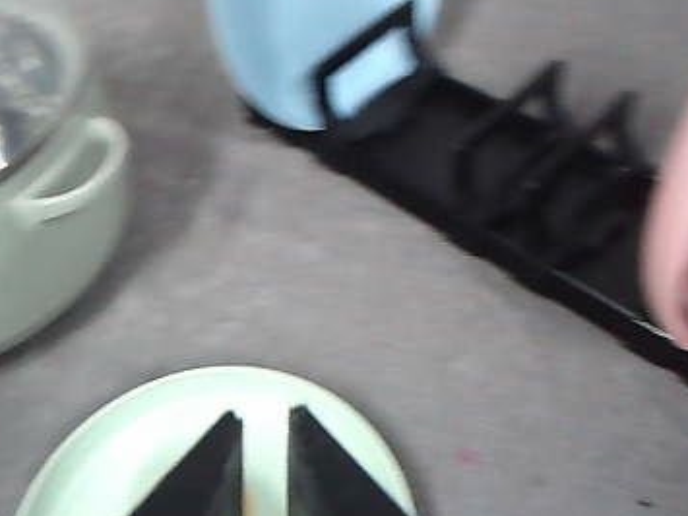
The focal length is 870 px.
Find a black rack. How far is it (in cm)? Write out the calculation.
Location: (541, 193)
Endpoints: (513, 276), (624, 94)
Apparent span = sqrt((624 - 513)^2 + (276 - 94)^2) = 213 px
Real span ≈ 12.7 cm
Distance = focal length * real span / apparent span = 870 * 12.7 / 213 = 51.9 cm
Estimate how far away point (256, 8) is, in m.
0.581
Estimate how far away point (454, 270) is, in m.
0.550
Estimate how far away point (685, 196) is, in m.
0.382
